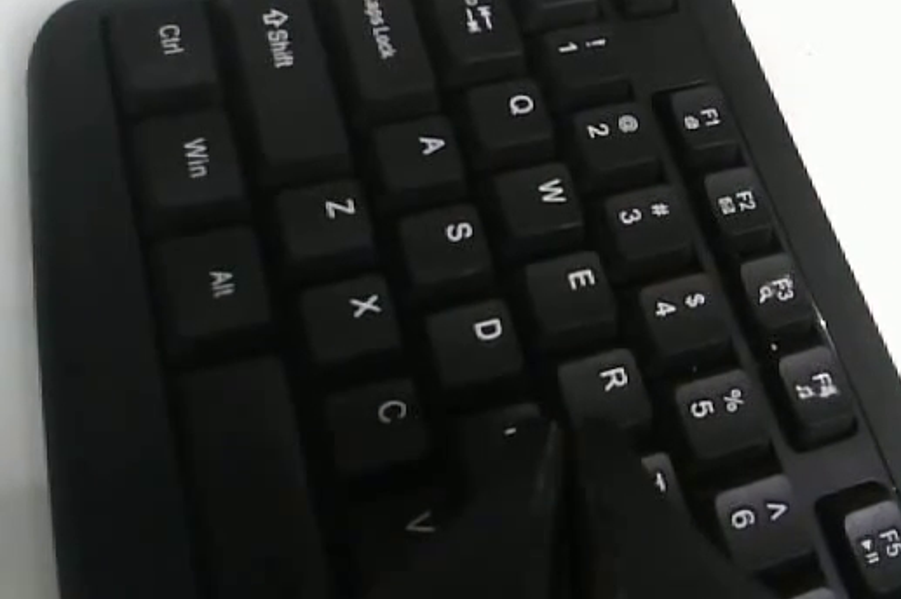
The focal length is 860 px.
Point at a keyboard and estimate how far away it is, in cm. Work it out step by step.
Pixel: (227, 181)
Endpoints: (42, 393), (874, 327)
Size in pixels = √((874 - 42)² + (393 - 327)²) = 835 px
True size ≈ 14.6 cm
Distance = focal length × true size / size in pixels = 860 × 14.6 / 835 = 15.0 cm
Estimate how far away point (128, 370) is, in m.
0.140
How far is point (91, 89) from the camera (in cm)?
15.6
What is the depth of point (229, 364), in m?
0.139
